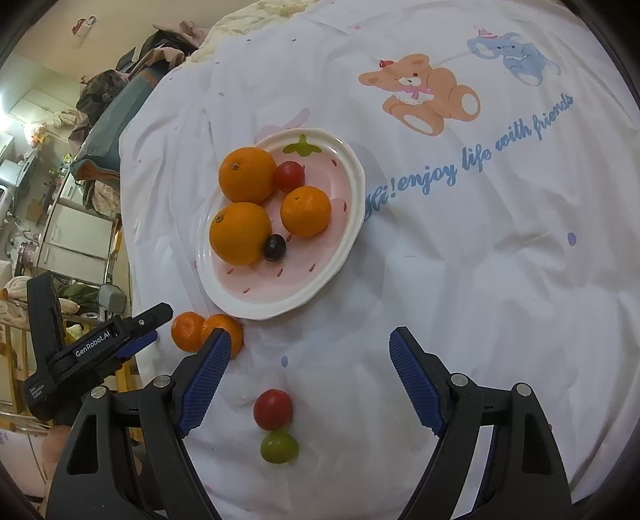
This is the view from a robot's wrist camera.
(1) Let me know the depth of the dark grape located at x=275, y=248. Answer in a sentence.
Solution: The range from the camera to the dark grape located at x=275, y=248 is 21.8 centimeters.
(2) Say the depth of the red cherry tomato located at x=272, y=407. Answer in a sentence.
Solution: From the viewpoint of this photo, the red cherry tomato located at x=272, y=407 is 17.4 centimeters away.
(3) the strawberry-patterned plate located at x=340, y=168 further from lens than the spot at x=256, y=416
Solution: yes
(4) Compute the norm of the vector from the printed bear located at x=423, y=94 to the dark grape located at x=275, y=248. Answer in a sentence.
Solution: The dark grape located at x=275, y=248 lies at a distance from the printed bear located at x=423, y=94 of about 21.6 centimeters.
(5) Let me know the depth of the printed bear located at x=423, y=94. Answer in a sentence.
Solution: The range from the camera to the printed bear located at x=423, y=94 is 18.4 centimeters.
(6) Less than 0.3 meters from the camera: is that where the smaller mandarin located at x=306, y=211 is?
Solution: yes
